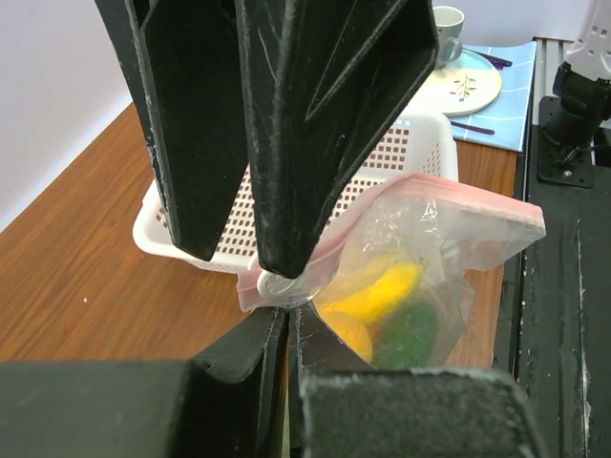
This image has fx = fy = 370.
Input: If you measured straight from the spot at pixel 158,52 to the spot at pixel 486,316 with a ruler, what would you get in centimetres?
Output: 44.3 centimeters
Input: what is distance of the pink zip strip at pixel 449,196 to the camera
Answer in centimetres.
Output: 20.9 centimeters
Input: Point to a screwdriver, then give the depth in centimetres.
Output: screwdriver not visible
